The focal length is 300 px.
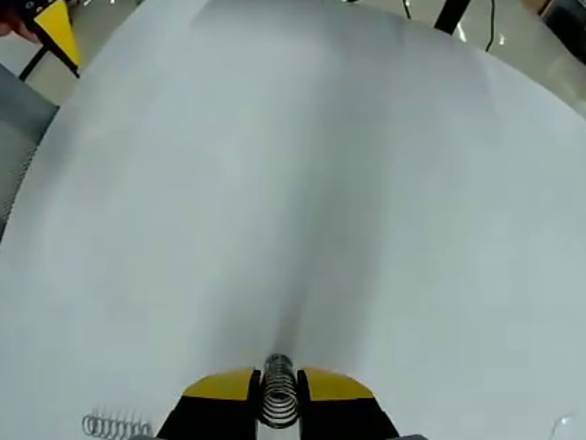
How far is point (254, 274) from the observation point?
18.3 centimetres

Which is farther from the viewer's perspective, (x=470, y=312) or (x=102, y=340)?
(x=470, y=312)

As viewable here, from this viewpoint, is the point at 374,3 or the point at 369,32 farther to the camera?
the point at 374,3

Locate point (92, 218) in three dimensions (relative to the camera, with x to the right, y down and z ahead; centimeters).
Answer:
(-15.1, -0.4, 18.7)

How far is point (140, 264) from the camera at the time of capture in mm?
179

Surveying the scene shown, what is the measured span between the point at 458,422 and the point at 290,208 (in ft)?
0.67

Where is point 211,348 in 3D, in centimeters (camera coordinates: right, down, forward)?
(-5.0, 7.9, 16.5)

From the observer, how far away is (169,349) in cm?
16.2

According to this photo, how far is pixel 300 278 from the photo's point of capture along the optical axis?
185 millimetres

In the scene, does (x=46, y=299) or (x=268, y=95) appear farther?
(x=268, y=95)

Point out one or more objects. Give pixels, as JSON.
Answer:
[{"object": "spring", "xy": [279, 396]}]

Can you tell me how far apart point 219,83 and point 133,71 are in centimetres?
10.0

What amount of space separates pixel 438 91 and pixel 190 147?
24.4 centimetres

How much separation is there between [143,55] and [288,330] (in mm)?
299

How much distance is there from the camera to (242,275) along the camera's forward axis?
182mm

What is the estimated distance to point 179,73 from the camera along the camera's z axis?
239 mm

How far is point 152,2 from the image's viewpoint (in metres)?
0.29

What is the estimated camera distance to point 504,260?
201mm
